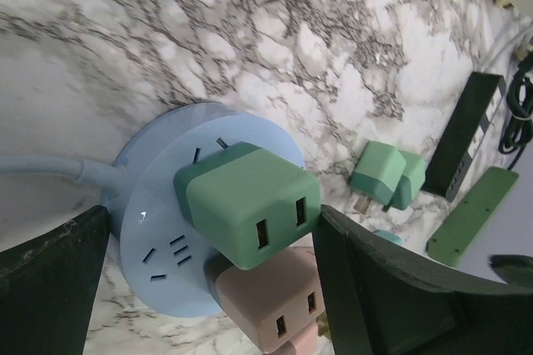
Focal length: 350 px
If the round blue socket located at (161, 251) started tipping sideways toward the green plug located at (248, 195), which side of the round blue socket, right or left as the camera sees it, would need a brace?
right
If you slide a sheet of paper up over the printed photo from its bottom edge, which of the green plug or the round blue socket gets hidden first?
the round blue socket
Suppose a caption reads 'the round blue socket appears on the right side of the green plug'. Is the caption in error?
yes
